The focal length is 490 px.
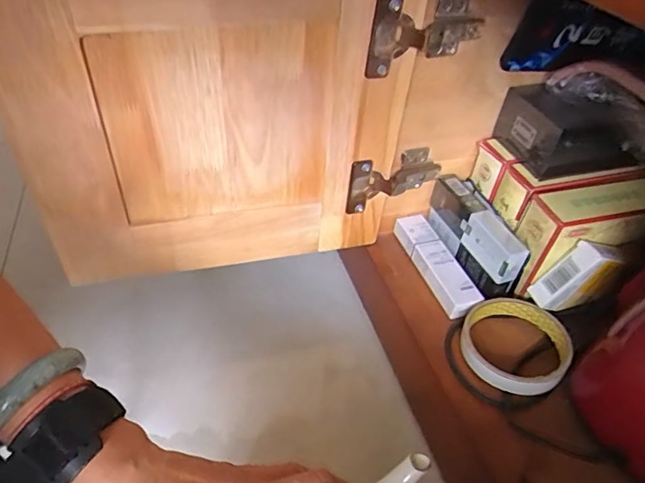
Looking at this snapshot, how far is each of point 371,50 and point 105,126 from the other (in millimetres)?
208

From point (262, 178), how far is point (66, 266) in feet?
0.632

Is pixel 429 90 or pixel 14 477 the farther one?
pixel 429 90

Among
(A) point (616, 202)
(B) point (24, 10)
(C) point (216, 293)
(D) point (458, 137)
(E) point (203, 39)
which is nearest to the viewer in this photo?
(B) point (24, 10)

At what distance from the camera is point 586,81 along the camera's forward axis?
0.418m

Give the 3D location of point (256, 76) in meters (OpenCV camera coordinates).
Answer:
(-0.050, -0.124, 0.363)

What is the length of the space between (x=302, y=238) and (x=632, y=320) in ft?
0.908

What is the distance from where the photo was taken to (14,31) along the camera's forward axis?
11.48 inches

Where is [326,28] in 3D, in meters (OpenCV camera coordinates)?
(0.002, -0.152, 0.350)

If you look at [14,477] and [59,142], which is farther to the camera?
[59,142]

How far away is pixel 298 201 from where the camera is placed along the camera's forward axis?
17.98 inches

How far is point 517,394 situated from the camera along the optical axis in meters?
0.399

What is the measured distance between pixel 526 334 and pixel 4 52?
0.458 meters

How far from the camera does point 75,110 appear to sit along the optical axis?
33.8 cm

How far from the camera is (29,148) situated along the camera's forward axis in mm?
344

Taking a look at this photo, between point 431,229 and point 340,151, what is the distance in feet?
0.475

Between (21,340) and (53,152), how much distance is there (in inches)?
6.40

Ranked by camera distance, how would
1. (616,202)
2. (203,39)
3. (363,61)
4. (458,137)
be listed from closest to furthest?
(203,39) < (363,61) < (616,202) < (458,137)

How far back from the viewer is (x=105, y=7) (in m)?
0.298

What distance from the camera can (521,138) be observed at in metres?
0.447

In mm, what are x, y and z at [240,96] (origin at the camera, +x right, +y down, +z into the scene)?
(-63, -110, 370)

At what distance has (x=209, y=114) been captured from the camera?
0.372m

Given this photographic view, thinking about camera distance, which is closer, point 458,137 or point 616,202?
point 616,202
